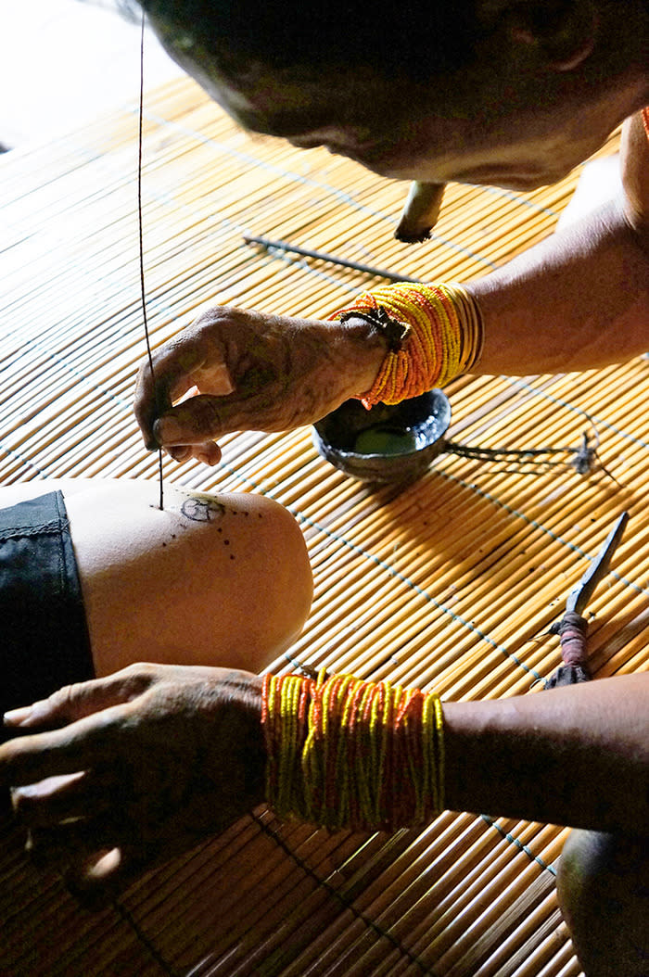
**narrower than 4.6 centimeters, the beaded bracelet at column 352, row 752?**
no

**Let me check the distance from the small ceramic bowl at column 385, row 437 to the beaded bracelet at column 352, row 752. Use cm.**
~38.9 centimeters

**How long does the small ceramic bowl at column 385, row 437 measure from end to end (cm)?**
~9.0 centimeters

